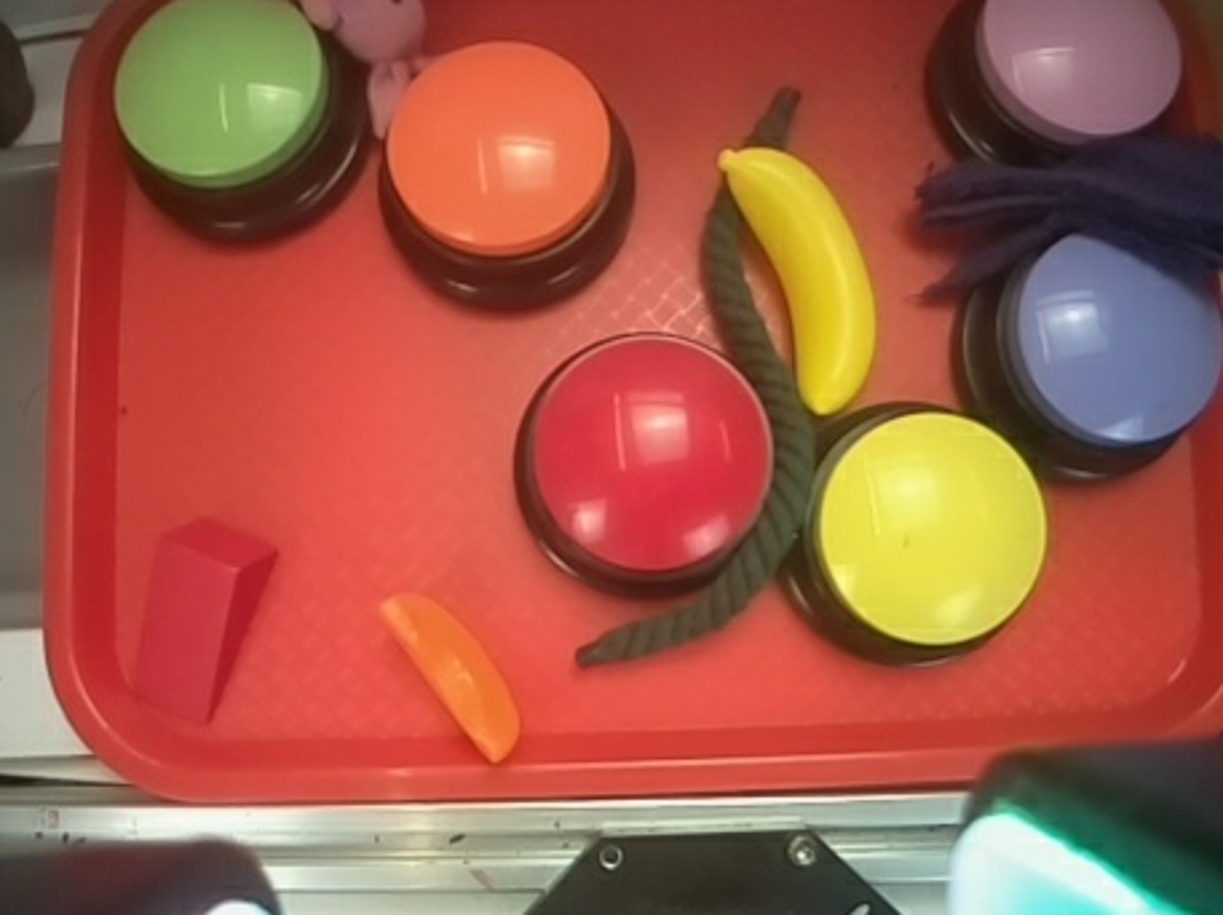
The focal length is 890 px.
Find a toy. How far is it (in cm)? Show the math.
Pixel: (801, 274)
Edges: (771, 151), (858, 395)
Size in pixels = √((858 - 771)² + (395 - 151)²) = 259 px
Real size ≈ 8.4 cm
Depth = focal length · real size / size in pixels = 890 · 8.4 / 259 = 28.9 cm
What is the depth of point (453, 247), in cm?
27.6
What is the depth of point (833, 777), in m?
0.285
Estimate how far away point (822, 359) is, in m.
0.280
